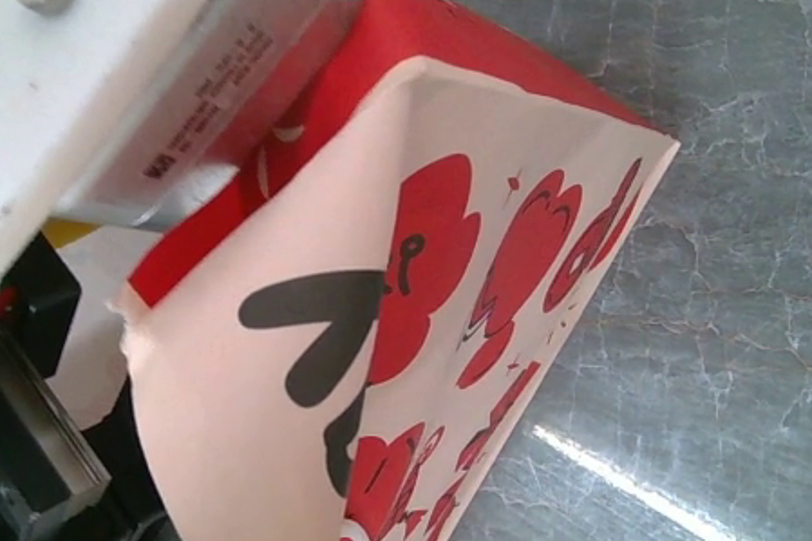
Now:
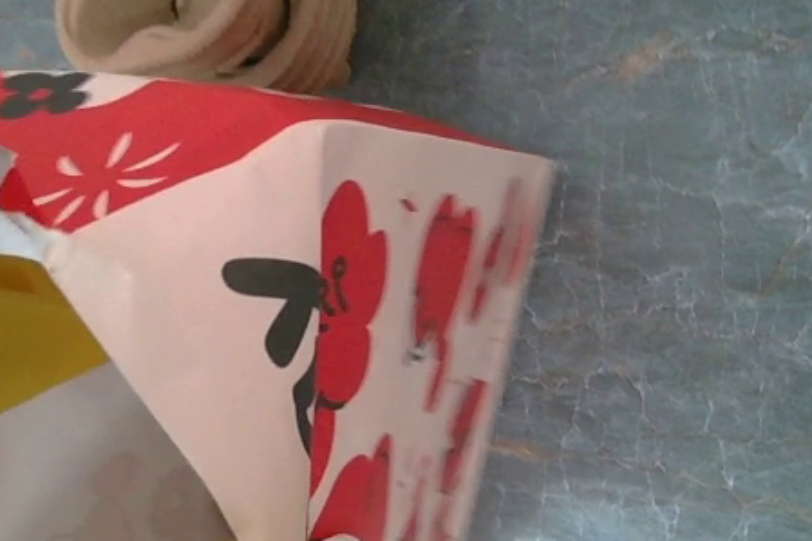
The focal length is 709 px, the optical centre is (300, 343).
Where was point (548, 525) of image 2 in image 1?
[583, 399]
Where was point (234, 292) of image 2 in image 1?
moved
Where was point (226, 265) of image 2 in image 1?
moved
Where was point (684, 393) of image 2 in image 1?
[746, 244]
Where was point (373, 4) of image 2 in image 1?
out of view
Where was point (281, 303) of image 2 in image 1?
moved
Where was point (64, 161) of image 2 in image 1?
moved
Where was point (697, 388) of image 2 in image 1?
[762, 237]
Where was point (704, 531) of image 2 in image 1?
[760, 399]
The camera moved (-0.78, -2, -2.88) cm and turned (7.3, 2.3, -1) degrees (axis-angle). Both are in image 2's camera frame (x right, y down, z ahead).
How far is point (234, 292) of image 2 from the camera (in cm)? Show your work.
Match in image 1: it moved, so can't triangulate
Depth by eye ~ 7.5 cm
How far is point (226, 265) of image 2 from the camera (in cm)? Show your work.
Match in image 1: it moved, so can't triangulate
Depth by eye ~ 7.5 cm
